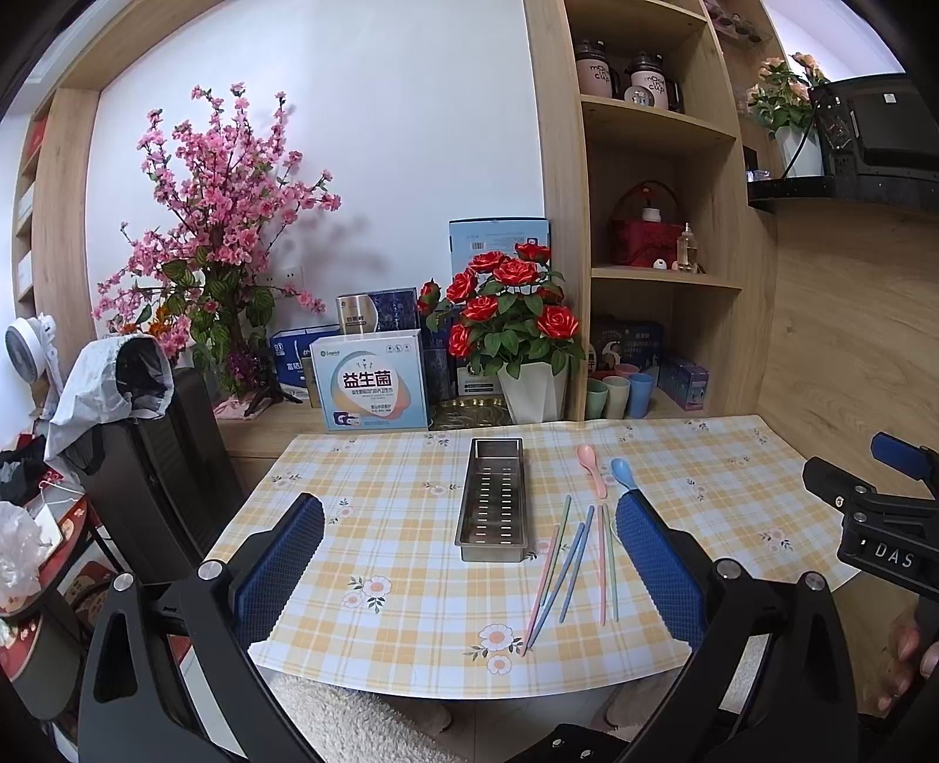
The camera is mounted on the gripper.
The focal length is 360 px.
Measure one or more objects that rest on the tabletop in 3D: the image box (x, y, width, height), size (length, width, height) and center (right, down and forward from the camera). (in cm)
- metal utensil tray: [455, 438, 73, 124], [27.7, 10.0, 4.0], [4.1, 18.1, 56.5] cm

